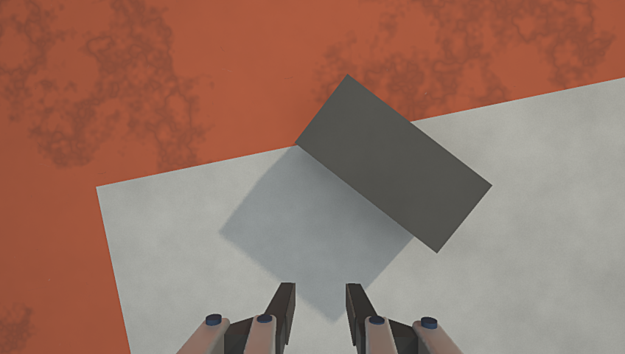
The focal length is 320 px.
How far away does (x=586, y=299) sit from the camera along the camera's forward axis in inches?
9.59

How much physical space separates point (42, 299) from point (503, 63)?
1.362 ft

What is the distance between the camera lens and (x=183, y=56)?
25.5cm

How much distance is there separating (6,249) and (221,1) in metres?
0.27

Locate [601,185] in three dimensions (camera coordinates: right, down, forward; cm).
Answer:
(21.8, 0.6, 24.1)

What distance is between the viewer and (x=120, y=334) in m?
0.26

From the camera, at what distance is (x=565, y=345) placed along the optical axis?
24.5cm

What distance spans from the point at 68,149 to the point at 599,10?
42.7 cm

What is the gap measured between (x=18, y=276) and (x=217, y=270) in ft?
0.55

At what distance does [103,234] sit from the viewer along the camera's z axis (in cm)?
26.2

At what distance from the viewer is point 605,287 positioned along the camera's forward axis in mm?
243

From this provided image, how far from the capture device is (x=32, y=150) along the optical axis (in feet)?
0.86

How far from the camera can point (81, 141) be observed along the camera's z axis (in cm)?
26.1

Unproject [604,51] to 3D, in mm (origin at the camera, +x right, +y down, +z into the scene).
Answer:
(219, -93, 240)
